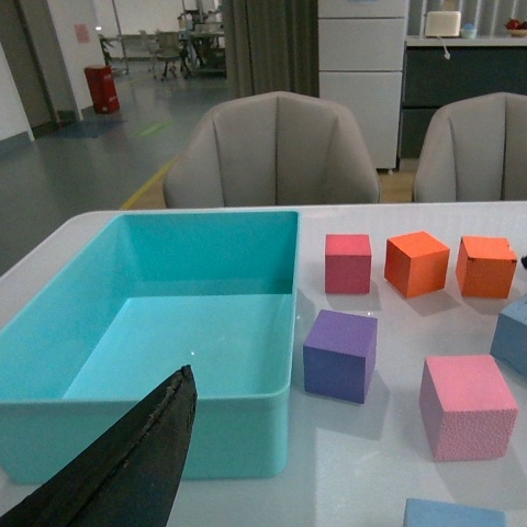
Measured left/right from the fingertips, the block near x=468, y=403 sits 10.3 cm right.
The tool-frame vertical offset from the gripper line to the block near x=468, y=403 comes out to 18.6 cm down.
